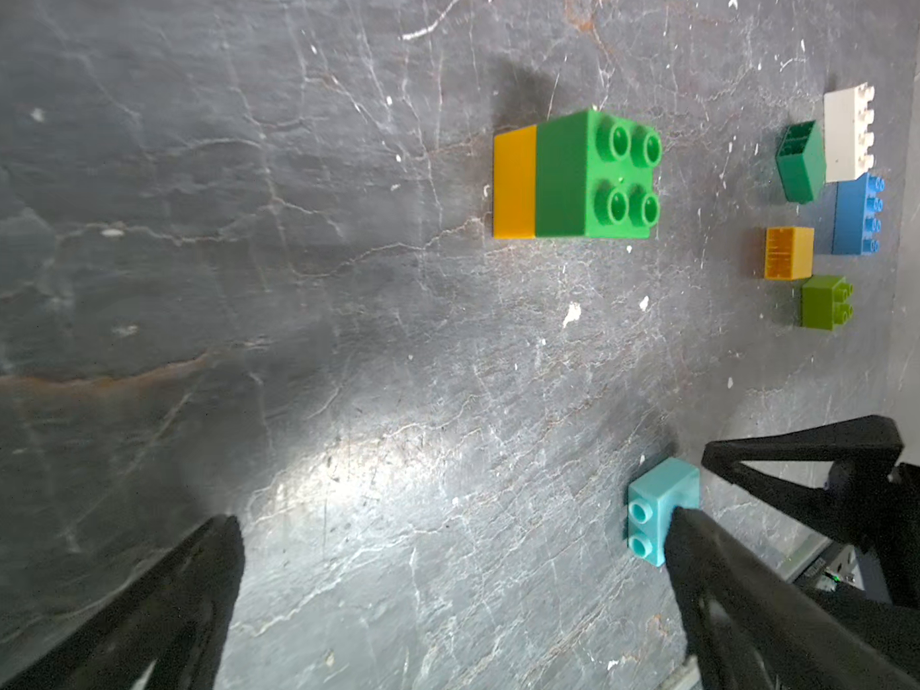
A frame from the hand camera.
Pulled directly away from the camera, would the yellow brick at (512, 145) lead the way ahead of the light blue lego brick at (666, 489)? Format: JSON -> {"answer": "no"}
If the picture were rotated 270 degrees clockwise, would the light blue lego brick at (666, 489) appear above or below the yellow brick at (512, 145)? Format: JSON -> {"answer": "above"}
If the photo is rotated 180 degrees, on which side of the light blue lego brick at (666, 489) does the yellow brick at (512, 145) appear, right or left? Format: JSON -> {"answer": "right"}
